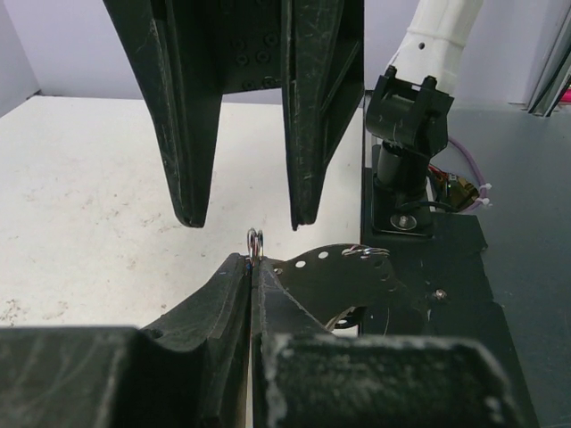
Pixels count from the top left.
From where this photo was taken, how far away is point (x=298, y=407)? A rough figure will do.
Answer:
0.03 m
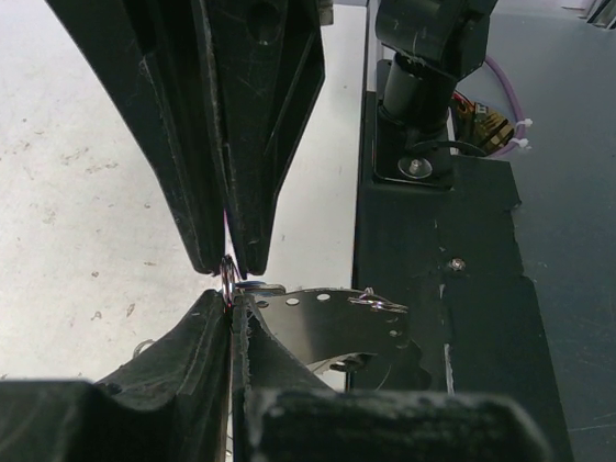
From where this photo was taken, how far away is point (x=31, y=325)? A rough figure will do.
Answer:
0.31 m
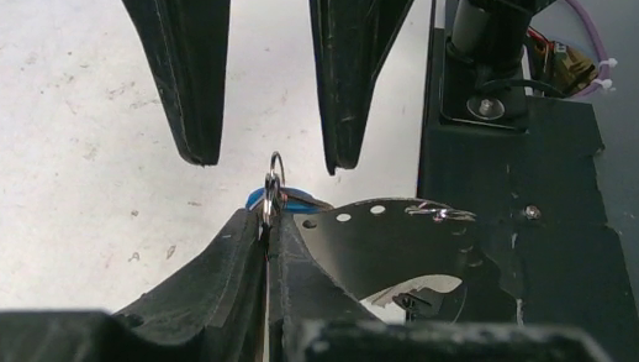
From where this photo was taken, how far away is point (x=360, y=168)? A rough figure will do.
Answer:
0.41 m
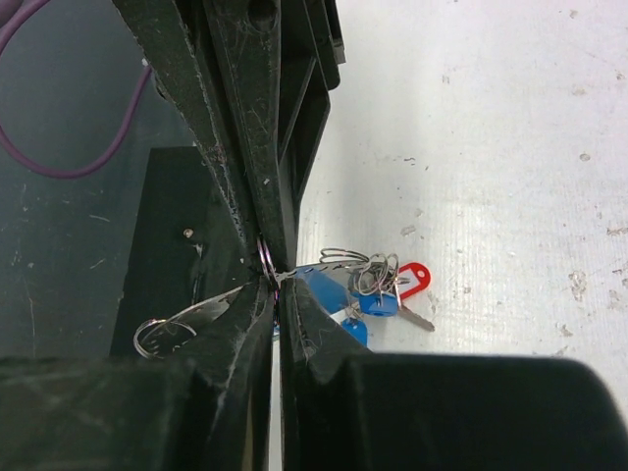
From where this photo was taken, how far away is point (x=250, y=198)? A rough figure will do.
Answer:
0.14 m
